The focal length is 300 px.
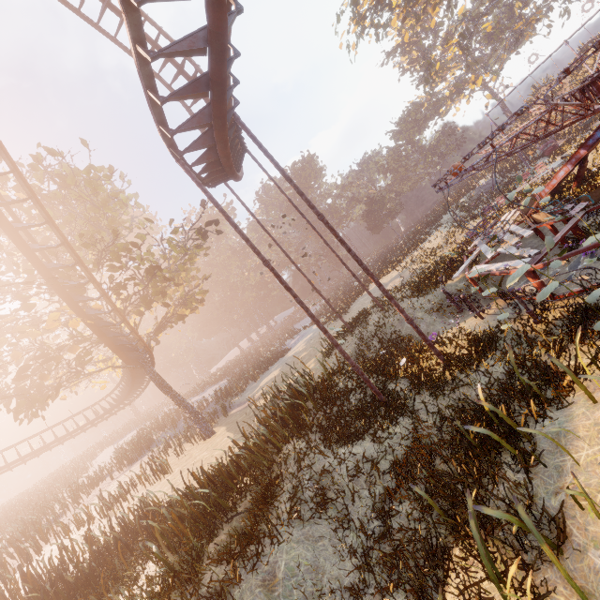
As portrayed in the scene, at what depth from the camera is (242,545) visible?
574 centimetres

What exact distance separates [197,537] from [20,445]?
3979 inches

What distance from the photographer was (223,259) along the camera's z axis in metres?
59.9

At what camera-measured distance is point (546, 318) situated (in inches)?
289

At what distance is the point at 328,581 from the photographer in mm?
5059

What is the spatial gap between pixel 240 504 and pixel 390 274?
21711 mm

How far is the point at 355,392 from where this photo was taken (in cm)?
1003

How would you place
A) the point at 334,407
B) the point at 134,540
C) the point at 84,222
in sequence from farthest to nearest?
the point at 84,222 > the point at 134,540 > the point at 334,407

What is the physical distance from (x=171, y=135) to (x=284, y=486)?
8.71 meters

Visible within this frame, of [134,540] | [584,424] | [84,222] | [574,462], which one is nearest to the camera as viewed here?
[574,462]

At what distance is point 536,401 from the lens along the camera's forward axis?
5492mm

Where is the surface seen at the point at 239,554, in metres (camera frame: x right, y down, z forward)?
(-1.11, 4.67, 5.50)

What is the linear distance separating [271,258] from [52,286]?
6216cm

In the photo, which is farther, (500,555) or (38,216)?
(38,216)

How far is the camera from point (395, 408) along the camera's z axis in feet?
27.5

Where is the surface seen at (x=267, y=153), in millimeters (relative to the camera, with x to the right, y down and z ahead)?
(-945, -4287, 8766)

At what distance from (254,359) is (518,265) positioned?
41576 millimetres

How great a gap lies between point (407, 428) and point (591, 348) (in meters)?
4.08

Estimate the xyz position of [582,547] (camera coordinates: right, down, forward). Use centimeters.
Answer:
(334, 293, 355)

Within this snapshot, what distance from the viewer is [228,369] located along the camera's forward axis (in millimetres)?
47312

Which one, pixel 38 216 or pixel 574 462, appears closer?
pixel 574 462

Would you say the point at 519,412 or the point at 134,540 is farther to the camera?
the point at 134,540

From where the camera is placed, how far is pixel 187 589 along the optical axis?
556 centimetres
